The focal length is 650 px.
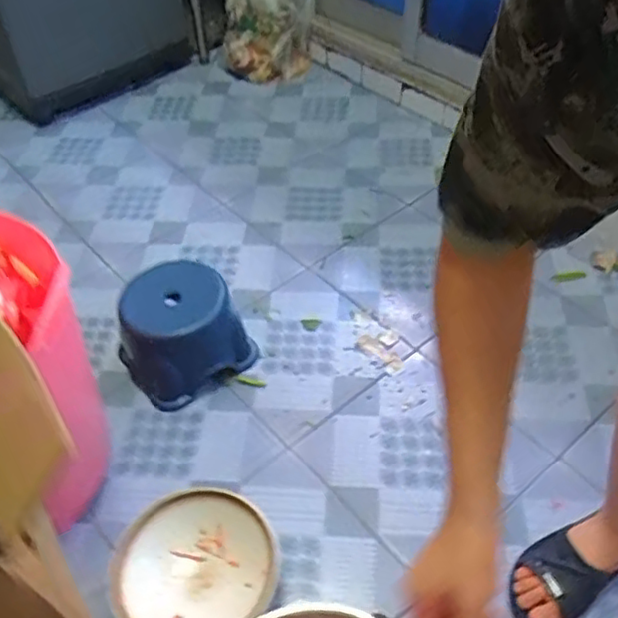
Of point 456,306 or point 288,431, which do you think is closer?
point 456,306

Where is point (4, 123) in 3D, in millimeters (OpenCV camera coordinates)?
(-841, -513, 1806)

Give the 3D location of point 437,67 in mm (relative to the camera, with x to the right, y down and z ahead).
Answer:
(319, -602, 1629)

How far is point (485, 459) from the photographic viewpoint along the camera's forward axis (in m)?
0.479

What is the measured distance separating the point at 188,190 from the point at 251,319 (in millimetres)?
428

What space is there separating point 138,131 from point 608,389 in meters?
1.308

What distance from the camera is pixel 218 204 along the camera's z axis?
1.486 m

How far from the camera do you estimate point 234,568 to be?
0.916m

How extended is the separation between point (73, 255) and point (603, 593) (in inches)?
44.59

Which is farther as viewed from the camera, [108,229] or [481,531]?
[108,229]

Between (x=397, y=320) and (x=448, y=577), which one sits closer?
(x=448, y=577)

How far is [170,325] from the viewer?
1038mm

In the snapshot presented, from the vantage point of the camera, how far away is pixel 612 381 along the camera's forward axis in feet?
3.599

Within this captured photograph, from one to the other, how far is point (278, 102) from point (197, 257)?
64.3 cm

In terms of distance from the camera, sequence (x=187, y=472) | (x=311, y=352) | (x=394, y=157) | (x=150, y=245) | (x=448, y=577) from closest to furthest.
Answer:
(x=448, y=577) → (x=187, y=472) → (x=311, y=352) → (x=150, y=245) → (x=394, y=157)

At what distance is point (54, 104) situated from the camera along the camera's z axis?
1.756 metres

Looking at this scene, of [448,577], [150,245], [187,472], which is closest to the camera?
[448,577]

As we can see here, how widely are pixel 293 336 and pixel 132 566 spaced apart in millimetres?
473

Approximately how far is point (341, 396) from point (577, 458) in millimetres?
383

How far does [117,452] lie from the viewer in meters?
1.040

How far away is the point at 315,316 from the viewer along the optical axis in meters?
1.229

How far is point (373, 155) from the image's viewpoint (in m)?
1.593

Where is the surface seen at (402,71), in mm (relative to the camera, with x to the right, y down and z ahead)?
(229, -585, 1609)
